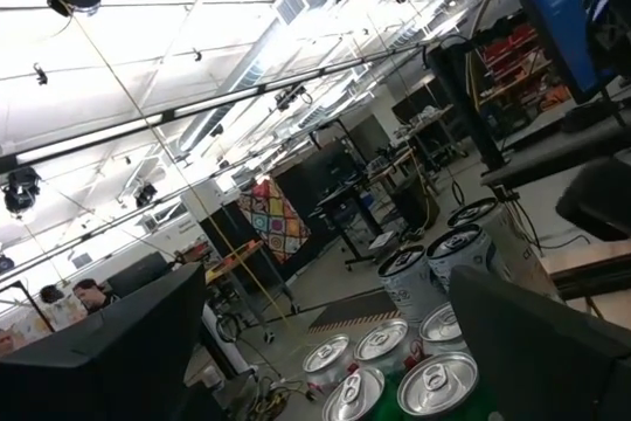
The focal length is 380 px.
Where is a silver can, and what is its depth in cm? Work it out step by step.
Location: (328, 361)
Endpoints: (307, 384), (351, 343)
Apparent size = √((351 - 307)² + (384 - 343)²) = 60 px
Physical size ≈ 5.5 cm
Depth = focal length × physical size / apparent size = 380 × 5.5 / 60 = 34.8 cm
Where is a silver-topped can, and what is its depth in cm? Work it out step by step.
Location: (463, 247)
Endpoints: (438, 277), (495, 247)
Apparent size = √((495 - 438)² + (277 - 247)²) = 64 px
Physical size ≈ 5.2 cm
Depth = focal length × physical size / apparent size = 380 × 5.2 / 64 = 30.9 cm
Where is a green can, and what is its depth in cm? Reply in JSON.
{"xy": [443, 393], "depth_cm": 21.6}
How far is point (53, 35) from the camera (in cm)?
262.5
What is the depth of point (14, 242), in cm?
419.2
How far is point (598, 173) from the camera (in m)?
0.182
